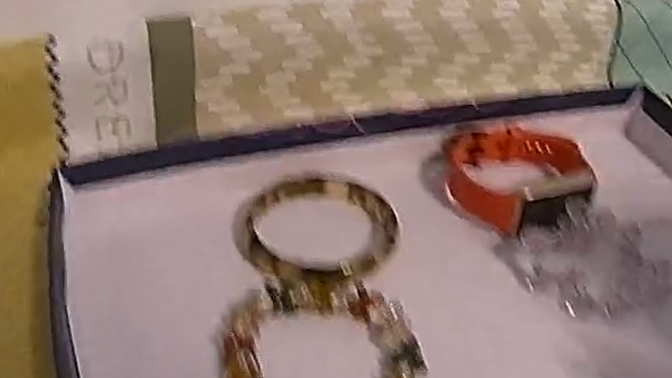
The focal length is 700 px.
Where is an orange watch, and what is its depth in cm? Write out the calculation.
Location: (565, 186)
Edge pixels: (445, 181), (596, 181)
Apparent span = 596 - 445 = 151 px
Actual span ≈ 6.6 cm
Depth = focal length * actual span / apparent span = 700 * 6.6 / 151 = 30.6 cm
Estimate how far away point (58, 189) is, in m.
0.241
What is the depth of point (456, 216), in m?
0.301
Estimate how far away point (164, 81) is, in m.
0.324
